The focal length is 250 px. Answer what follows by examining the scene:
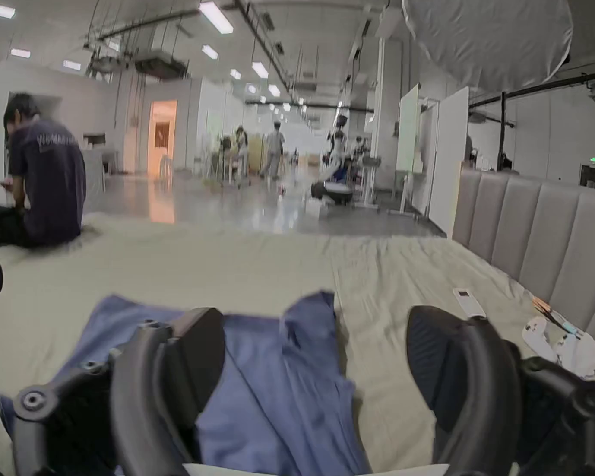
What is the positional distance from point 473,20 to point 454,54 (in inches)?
8.31

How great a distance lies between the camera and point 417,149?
3610 millimetres

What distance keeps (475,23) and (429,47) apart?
27.7 cm

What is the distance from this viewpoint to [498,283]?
659 mm

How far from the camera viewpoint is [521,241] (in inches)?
23.25

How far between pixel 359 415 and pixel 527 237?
2.430ft

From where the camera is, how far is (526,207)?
56.1cm

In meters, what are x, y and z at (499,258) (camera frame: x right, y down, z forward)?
(0.734, 0.105, 0.698)

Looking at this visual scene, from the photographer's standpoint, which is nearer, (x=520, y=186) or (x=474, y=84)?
(x=520, y=186)

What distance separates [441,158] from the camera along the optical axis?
8.914 feet

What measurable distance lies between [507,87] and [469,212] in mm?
670

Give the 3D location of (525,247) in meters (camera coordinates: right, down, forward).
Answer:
(0.740, 0.064, 0.571)

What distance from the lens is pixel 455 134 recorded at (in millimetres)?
2250

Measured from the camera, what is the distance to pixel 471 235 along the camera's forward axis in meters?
0.88

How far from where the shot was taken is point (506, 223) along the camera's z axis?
663mm

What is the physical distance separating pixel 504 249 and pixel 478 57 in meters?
0.88

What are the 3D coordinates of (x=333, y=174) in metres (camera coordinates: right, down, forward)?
(0.641, -1.119, 4.186)

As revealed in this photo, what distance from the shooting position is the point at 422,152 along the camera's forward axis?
3440 mm

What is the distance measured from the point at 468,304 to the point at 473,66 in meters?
1.07
